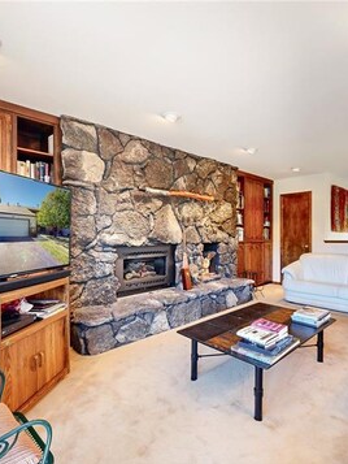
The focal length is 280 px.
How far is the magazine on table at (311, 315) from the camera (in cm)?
237.9
